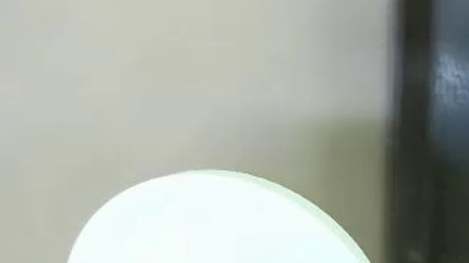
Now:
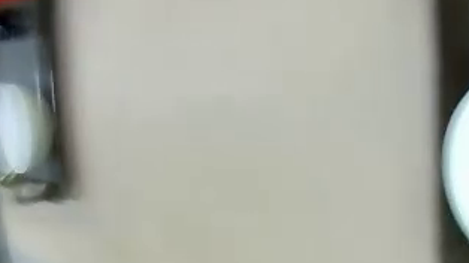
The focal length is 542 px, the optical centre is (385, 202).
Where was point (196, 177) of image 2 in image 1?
[31, 222]
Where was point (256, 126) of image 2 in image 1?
[115, 153]
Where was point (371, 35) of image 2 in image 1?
[285, 34]
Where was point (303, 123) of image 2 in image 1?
[186, 147]
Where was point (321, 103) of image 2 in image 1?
[212, 122]
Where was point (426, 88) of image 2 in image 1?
[359, 101]
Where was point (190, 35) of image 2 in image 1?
[20, 36]
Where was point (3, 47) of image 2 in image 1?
out of view
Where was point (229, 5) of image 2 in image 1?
out of view
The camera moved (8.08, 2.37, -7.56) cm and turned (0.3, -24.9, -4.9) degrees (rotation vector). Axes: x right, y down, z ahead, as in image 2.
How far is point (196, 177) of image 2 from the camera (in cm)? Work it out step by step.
Match in image 1: (31, 222)
Lens distortion: too large to triangulate
Estimated depth ≈ 45.9 cm
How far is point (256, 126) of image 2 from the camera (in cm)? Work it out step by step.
Match in image 1: (115, 153)
Lens distortion: too large to triangulate
Estimated depth ≈ 40.6 cm
